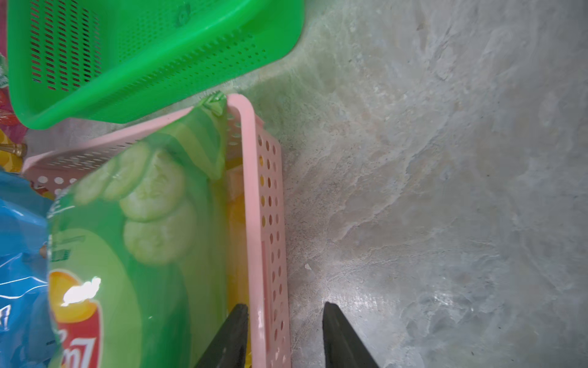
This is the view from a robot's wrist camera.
| claw alignment to the pink perforated plastic basket seen at (247, 190) | Left: 0.024 m; up: 0.033 m. |
| remaining end effector advance to the pink perforated plastic basket seen at (247, 190) | 0.051 m. |
